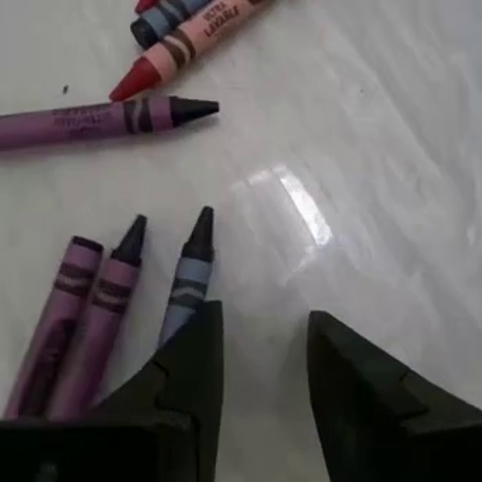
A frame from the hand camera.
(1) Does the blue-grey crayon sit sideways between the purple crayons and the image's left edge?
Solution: no
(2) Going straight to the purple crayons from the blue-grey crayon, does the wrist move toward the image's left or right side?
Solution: left
